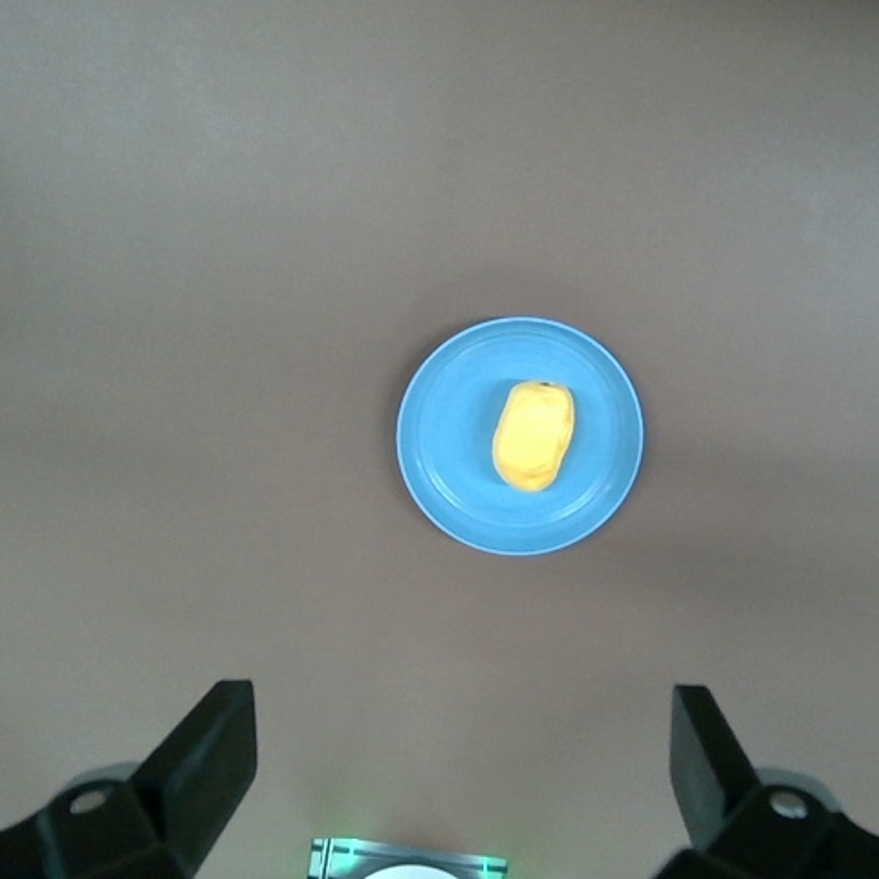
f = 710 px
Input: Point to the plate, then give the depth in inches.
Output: (449, 449), 23.0 in
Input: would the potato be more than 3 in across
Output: No
